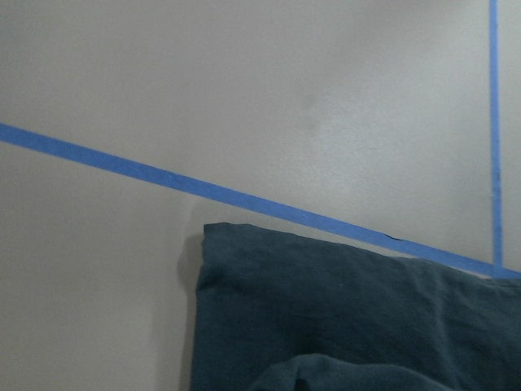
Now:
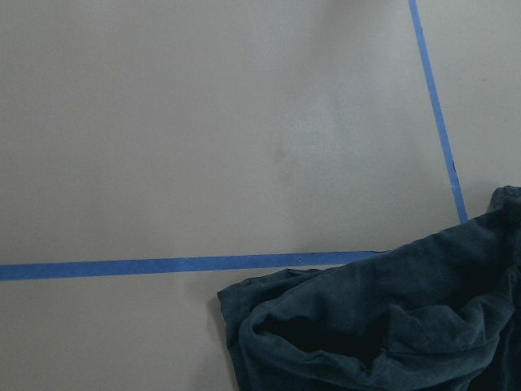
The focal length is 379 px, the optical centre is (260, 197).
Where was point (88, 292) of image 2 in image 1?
[54, 176]
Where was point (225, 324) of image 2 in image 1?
[199, 260]
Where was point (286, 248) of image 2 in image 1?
[292, 200]
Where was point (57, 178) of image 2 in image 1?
[59, 47]
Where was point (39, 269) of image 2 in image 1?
[8, 134]
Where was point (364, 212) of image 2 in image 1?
[388, 190]
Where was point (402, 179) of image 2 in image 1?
[439, 170]
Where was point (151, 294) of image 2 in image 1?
[124, 201]
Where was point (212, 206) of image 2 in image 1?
[222, 130]
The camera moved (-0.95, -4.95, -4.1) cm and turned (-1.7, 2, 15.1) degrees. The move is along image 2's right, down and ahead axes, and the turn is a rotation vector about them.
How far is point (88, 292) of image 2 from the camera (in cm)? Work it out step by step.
Match in image 1: (54, 176)
Lens distortion: small
Without the rotation = (54, 176) rotated by (1.7, -2, -15.1) degrees = (37, 222)
Parallax in y = 222 − 292 = -70 px
Pixels from centre = 222 − 197 = 25 px
Depth = (focal length × move down − pixels from centre × move ahead) ÷ parallax = (379 × (-4.95) − 25 × (-4.1)) ÷ (-70) = (-1876.05 − (-102.5)) ÷ (-70) = -1773.55 ÷ (-70) = 25.3 cm
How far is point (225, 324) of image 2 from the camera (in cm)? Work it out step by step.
Match in image 1: (199, 260)
Lens distortion: small
Without the rotation = (199, 260) rotated by (1.7, -2, -15.1) degrees = (203, 264)
Parallax in y = 264 − 324 = -60 px
Pixels from centre = 264 − 197 = 67 px
Depth = (focal length × move down − pixels from centre × move ahead) ÷ parallax = (379 × (-4.95) − 67 × (-4.1)) ÷ (-60) = (-1876.05 − (-274.7)) ÷ (-60) = -1601.35 ÷ (-60) = 26.7 cm
